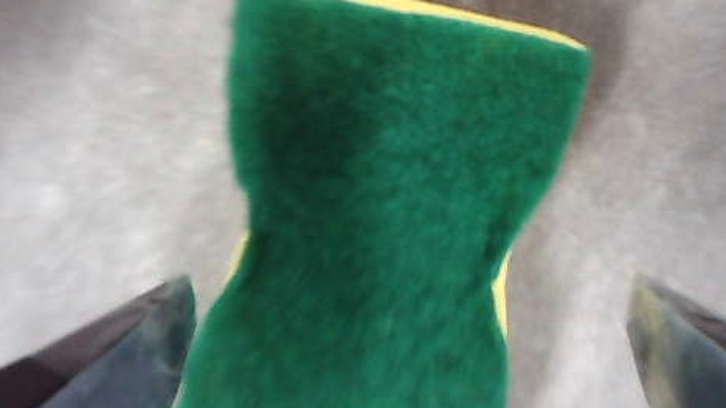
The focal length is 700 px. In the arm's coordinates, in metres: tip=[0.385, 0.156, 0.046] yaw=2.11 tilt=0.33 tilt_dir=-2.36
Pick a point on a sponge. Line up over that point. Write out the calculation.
Sponge: at (387, 256)
Spot straight below the gripper: (411, 294)
Offset right in the picture ≈ -0.005 m
Offset up in the picture ≈ 0.008 m
Picture right, in the arm's axes = (cos(yaw), sin(yaw)) = (cos(2.11), sin(2.11)) = (-0.513, 0.858)
Picture up, in the arm's axes = (-sin(yaw), cos(yaw)) = (-0.858, -0.513)
Move = offset right × picture right + offset up × picture up = -0.005 × (-0.513, 0.858) + 0.008 × (-0.858, -0.513) = (-0.004, -0.008) m
Target = tip + move = (0.385, 0.156) + (-0.004, -0.008) = (0.381, 0.148) m
Distance to move = √((-0.004)² + (-0.008)²) = 0.009 m
Lined up before moving (within 0.02 m)? 0.009 < 0.02, so yes
